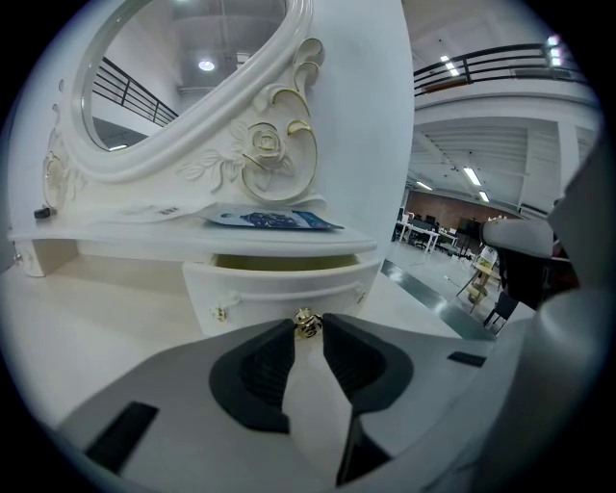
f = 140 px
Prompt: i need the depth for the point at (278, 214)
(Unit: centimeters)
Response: Roughly 18.6 cm from the viewpoint.

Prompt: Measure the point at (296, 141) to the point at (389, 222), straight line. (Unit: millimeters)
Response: Roughly 338 mm.

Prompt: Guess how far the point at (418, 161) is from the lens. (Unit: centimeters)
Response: 308.8 cm or so.

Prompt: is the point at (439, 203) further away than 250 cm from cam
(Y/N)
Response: Y

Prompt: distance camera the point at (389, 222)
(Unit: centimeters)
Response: Roughly 39.2 cm.

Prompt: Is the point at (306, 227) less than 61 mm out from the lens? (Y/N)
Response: N

